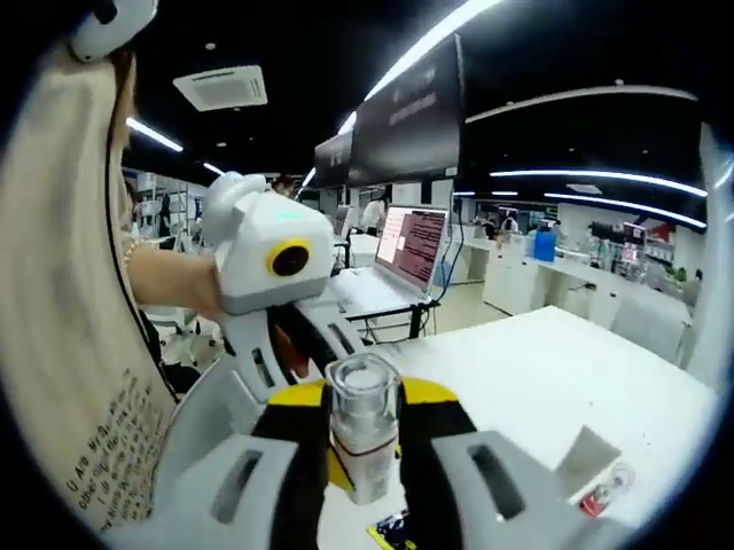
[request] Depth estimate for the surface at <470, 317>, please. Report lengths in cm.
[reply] 241.8
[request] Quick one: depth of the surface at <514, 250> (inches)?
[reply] 100.8
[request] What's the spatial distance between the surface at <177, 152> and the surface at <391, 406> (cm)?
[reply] 564.7
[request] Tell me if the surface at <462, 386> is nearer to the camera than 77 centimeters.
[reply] Yes
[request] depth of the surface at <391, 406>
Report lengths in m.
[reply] 0.092
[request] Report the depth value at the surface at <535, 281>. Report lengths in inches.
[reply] 82.7
